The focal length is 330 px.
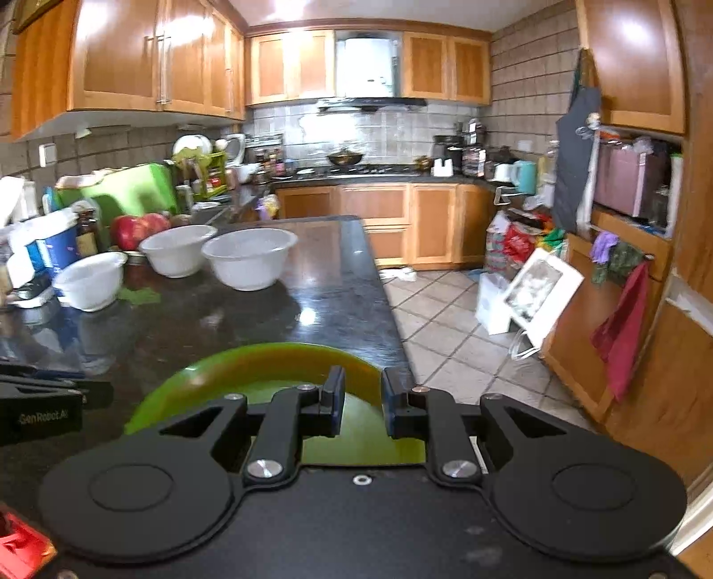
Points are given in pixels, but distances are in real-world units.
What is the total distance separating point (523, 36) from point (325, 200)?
2224 mm

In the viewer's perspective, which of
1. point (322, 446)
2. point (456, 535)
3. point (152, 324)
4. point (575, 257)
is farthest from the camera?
point (575, 257)

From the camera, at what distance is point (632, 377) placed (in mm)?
1039

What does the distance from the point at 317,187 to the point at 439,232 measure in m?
1.149

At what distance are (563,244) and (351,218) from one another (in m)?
1.231

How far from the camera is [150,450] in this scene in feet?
0.177

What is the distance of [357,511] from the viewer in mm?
47

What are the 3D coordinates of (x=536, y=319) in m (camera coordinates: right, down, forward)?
(0.818, 0.116, 1.425)

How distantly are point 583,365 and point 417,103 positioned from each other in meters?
2.401

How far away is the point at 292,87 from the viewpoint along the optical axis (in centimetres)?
249.6

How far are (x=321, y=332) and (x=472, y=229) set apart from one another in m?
2.858

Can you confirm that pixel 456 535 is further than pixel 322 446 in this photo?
No

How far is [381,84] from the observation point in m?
2.546

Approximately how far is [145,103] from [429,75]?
2.440 m

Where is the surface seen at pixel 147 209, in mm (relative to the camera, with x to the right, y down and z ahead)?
(-581, -228, 740)

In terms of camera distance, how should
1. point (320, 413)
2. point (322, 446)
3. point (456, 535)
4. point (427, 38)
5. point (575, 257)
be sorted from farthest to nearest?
1. point (427, 38)
2. point (575, 257)
3. point (322, 446)
4. point (320, 413)
5. point (456, 535)

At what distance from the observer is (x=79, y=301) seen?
0.353 meters

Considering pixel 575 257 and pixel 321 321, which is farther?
pixel 575 257

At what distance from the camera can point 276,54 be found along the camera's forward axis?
91.25 inches

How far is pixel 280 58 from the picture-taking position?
234.2cm

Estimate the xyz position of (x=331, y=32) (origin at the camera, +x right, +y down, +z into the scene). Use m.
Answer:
(-0.287, -2.324, 2.267)

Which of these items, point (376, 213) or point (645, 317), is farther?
point (376, 213)

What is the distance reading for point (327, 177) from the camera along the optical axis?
267.8 cm
